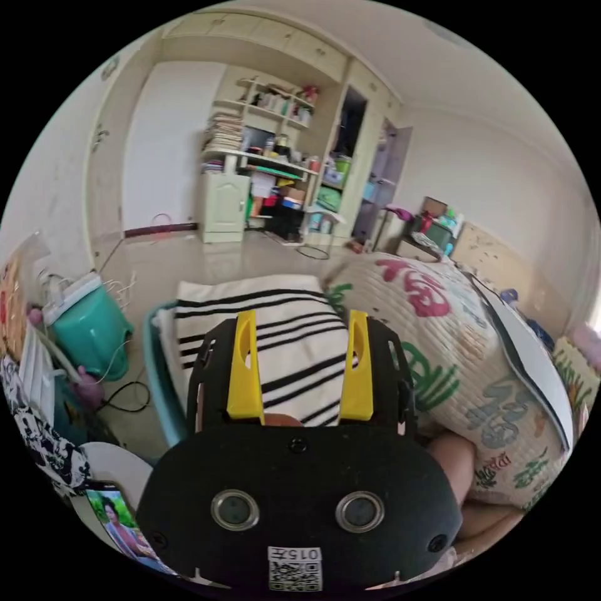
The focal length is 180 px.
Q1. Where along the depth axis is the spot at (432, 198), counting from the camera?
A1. 181.4 centimetres

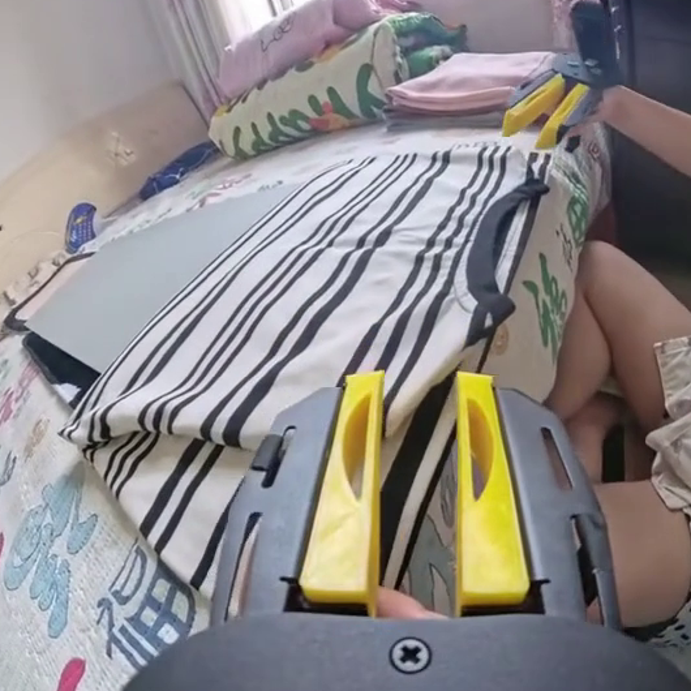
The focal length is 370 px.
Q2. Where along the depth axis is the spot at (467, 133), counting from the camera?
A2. 65.0 centimetres

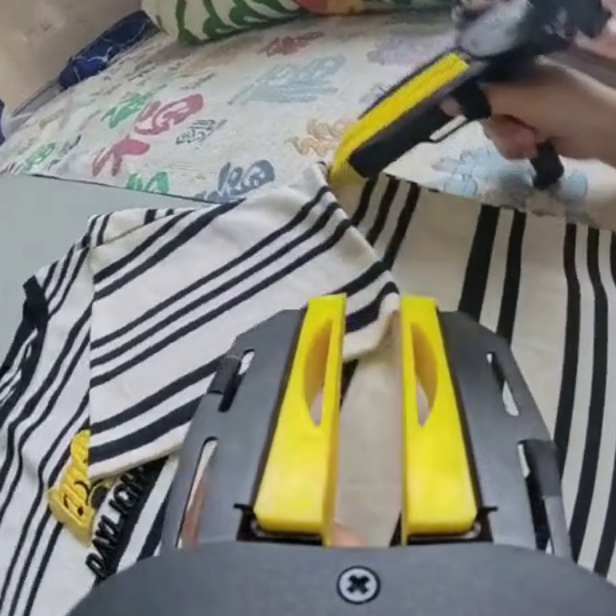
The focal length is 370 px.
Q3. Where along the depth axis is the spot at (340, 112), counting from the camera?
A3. 41.9 centimetres

